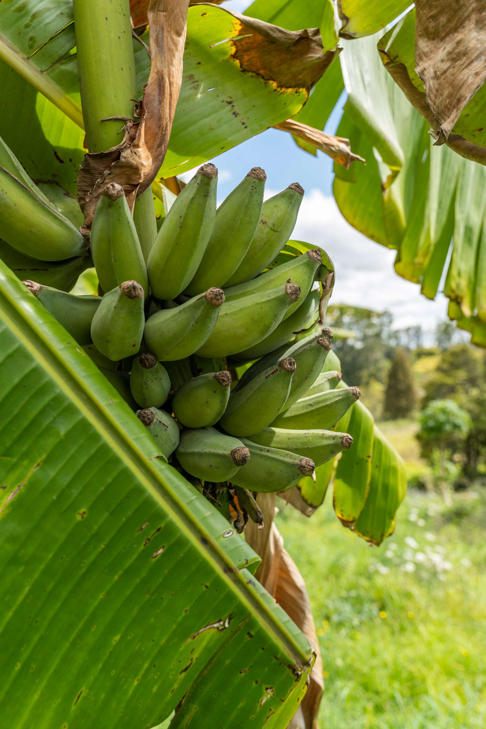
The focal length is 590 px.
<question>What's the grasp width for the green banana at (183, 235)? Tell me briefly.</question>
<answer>Around 0.042 m, I'd say.</answer>
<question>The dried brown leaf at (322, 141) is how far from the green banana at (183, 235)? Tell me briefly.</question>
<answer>About 0.340 m.</answer>
